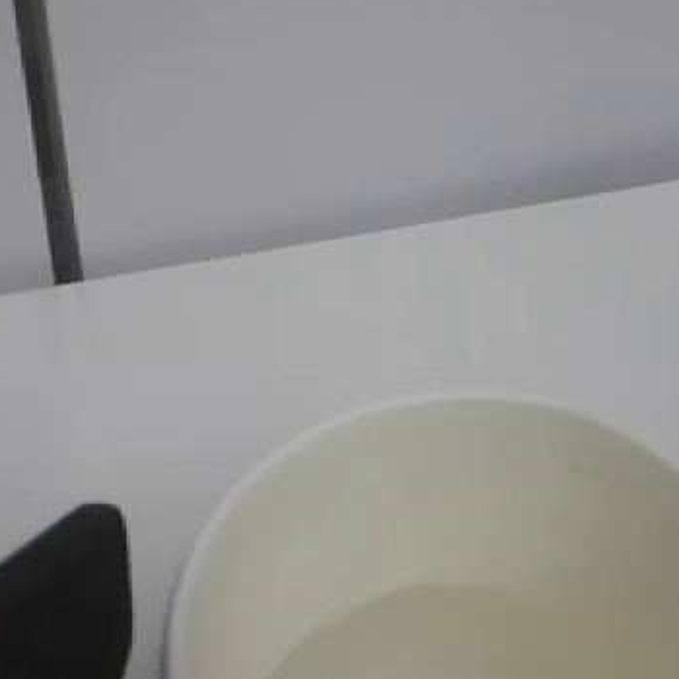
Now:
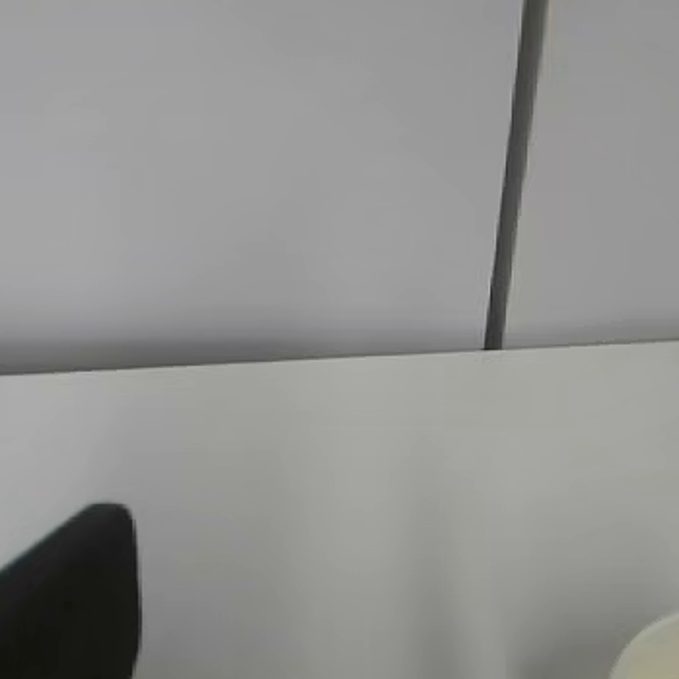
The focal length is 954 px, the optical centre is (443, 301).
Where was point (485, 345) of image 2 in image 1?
[55, 278]
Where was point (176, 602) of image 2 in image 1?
out of view
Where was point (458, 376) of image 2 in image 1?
[11, 316]
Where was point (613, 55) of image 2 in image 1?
out of view
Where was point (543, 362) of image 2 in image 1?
[146, 284]
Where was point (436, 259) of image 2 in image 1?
out of view
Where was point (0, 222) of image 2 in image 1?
out of view
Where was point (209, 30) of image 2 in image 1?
out of view
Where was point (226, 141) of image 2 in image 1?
out of view
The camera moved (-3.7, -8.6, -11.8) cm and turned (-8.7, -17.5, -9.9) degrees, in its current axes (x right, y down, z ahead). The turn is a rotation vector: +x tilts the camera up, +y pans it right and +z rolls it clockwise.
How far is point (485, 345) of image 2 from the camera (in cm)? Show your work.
Match in image 1: (55, 278)
Lens distortion: small
Without the rotation = (55, 278) rotated by (8.7, 17.5, 9.9) degrees = (382, 99)
Shift in y = 99 - 345 = -246 px
Pixels from centre = 99 - 301 = -202 px
Depth = (focal length * move down - pixels from centre * move ahead) / shift = (954 * (-8.6) - (-202) * (-11.8)) / (-246) = (-8204.4 - 2383.6) / (-246) = -10588 / (-246) = 43.0 cm
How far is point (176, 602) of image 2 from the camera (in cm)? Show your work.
Match in image 1: out of view, so can't triangulate
Estimated depth ~ 33.4 cm
